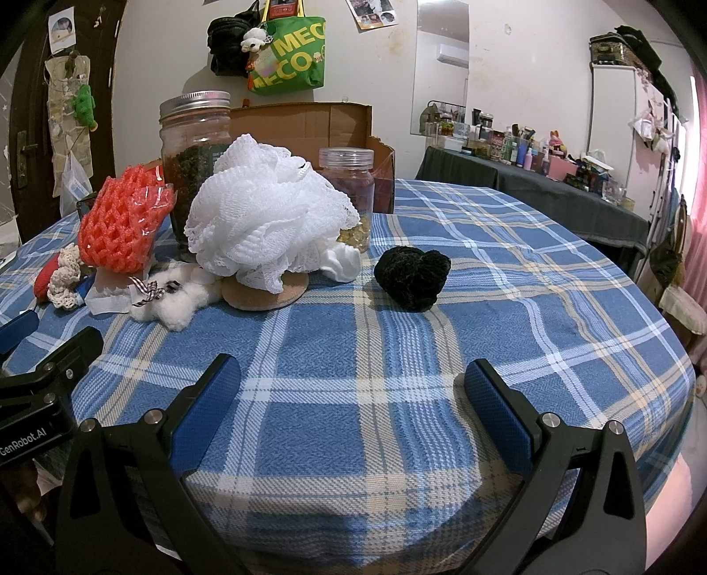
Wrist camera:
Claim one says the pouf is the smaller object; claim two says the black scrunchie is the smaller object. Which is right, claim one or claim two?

Claim two.

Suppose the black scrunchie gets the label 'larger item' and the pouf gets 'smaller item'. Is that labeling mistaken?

Yes.

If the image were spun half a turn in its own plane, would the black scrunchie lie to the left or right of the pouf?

Left.

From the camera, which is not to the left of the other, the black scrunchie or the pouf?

The black scrunchie.

